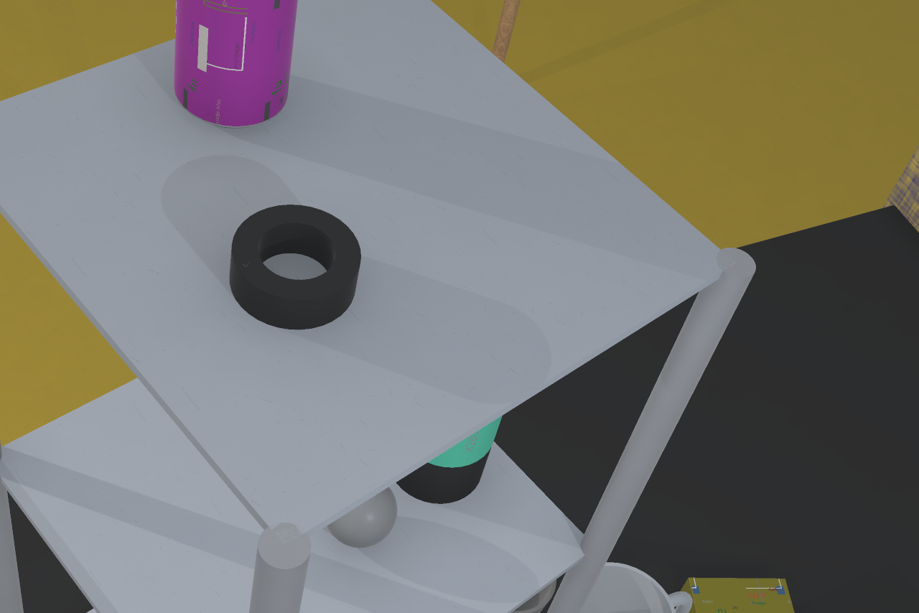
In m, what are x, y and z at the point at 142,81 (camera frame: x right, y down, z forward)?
(-0.150, -0.106, 0.634)

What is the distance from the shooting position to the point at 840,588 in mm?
1149

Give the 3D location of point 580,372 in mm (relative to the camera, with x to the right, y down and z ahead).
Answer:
(113, 61, 1255)

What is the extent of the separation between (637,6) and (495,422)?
224.5 cm

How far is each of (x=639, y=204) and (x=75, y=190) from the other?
0.26 meters

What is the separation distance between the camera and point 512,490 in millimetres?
834

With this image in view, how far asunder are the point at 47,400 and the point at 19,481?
1.24m

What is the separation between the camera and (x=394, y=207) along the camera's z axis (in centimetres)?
60.9

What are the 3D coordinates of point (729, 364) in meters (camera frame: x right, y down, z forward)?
(0.261, 0.056, 1.295)

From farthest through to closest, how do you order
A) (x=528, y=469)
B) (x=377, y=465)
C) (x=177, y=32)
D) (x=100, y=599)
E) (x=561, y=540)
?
1. (x=528, y=469)
2. (x=561, y=540)
3. (x=100, y=599)
4. (x=177, y=32)
5. (x=377, y=465)

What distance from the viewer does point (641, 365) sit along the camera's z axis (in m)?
1.27

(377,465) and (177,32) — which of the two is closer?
(377,465)

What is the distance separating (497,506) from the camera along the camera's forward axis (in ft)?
2.71

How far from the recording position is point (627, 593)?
102.8 centimetres

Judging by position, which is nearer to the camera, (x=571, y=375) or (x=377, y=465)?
(x=377, y=465)

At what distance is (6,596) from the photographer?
0.89m

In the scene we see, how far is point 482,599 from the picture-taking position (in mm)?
781

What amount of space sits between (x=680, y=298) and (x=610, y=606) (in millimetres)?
503

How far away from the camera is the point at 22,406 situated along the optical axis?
6.392 feet

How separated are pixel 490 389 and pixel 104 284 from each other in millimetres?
164

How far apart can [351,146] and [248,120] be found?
1.94 inches

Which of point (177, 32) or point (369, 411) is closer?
point (369, 411)

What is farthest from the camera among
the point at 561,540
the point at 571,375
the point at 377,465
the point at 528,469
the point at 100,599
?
the point at 571,375
